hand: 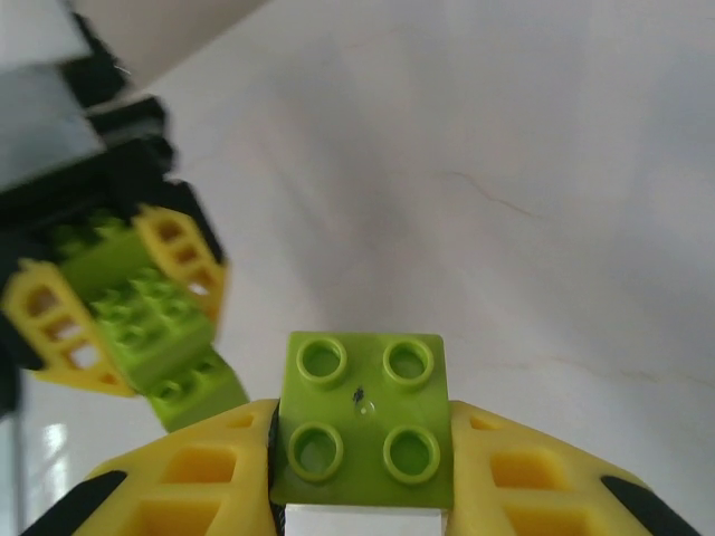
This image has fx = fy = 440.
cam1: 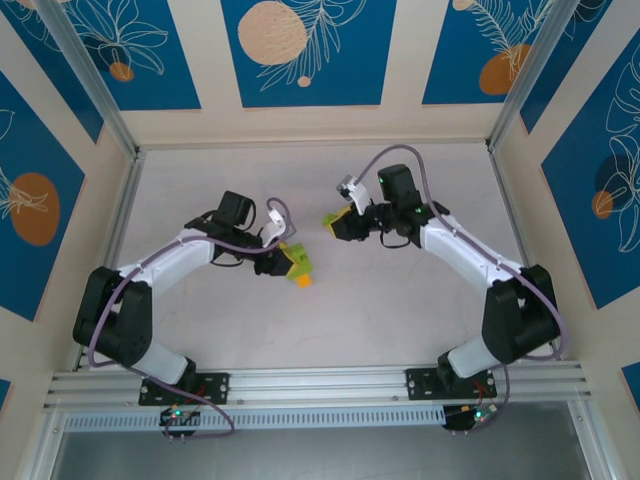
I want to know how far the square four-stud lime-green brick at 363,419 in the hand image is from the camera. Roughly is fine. 8 cm
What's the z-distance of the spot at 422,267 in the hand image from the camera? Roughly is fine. 31 cm
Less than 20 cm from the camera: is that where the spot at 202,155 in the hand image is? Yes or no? No
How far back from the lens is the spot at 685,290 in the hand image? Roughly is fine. 25 cm
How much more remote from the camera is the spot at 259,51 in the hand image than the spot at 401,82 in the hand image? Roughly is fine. 11 cm
